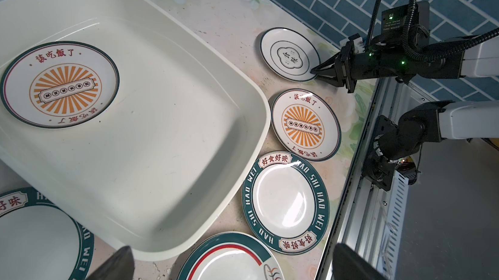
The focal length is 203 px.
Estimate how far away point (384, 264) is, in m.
0.41
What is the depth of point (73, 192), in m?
0.30
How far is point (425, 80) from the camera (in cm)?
64.4
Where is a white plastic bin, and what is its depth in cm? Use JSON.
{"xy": [169, 158], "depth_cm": 37.4}
